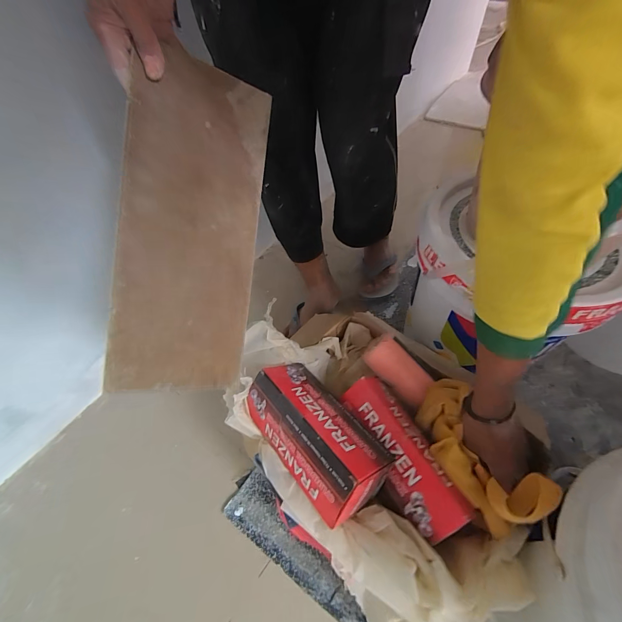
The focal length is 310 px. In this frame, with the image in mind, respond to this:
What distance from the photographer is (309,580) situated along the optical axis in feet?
1.68

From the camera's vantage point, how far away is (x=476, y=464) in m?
0.39

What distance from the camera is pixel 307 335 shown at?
2.119ft

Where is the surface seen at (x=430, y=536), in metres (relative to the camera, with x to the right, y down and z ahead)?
(0.134, 0.253, 0.352)

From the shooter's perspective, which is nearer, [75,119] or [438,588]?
[438,588]

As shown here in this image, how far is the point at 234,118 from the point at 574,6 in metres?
0.32

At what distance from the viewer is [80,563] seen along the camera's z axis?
0.56 metres

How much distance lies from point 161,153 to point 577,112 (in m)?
0.34

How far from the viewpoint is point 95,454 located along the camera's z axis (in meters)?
0.67

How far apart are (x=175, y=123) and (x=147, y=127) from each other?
29 millimetres

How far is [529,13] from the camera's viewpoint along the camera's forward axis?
15.9cm

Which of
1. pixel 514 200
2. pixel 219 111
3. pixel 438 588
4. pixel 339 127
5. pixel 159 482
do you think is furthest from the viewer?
pixel 159 482

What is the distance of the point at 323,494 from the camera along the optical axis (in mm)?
351

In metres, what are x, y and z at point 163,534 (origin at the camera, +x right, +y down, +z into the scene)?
(-0.271, 0.411, 0.577)

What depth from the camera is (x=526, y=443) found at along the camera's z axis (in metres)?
0.42

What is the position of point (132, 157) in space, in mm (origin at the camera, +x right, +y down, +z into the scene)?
(-180, -154, 315)

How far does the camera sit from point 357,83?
1.338ft

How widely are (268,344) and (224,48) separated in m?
0.40

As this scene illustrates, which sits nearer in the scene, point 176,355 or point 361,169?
point 176,355

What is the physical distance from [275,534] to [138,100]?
2.151 ft

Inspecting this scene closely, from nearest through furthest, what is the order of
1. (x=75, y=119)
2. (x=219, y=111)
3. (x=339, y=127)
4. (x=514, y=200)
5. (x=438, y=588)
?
(x=514, y=200)
(x=438, y=588)
(x=219, y=111)
(x=339, y=127)
(x=75, y=119)

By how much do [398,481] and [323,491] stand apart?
0.336ft

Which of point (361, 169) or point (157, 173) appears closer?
point (157, 173)
